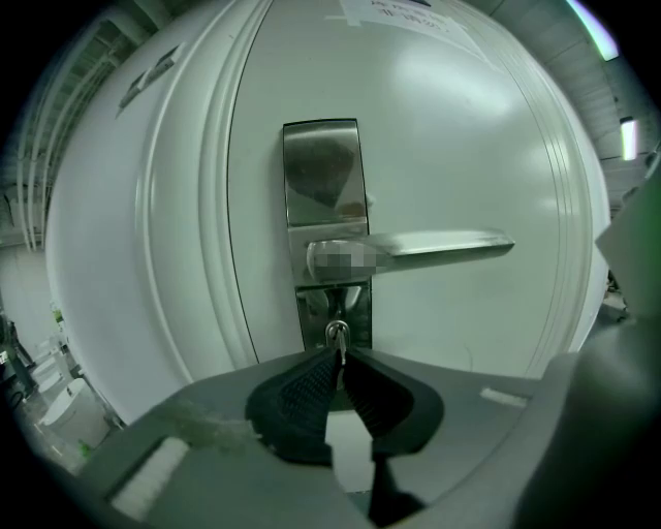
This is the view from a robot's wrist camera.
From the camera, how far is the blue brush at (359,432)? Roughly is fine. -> No blue brush in view, so I can't say.
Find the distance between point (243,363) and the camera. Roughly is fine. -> roughly 140 mm
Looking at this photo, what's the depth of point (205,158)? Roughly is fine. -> roughly 106 mm
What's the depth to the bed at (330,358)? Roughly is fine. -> I can't see the bed here.
